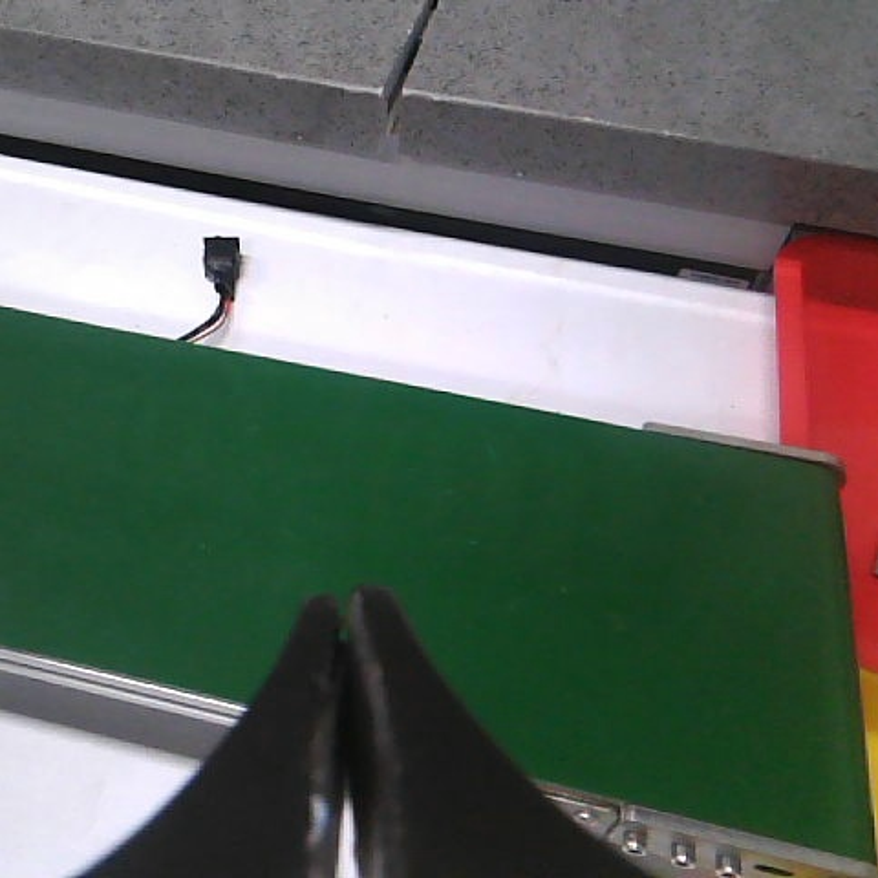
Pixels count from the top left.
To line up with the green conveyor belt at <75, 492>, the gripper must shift left.
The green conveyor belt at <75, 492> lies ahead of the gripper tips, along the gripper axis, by 21.5 centimetres.
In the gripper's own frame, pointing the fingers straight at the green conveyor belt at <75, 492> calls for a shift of 10.7 centimetres left and 7.7 centimetres down.
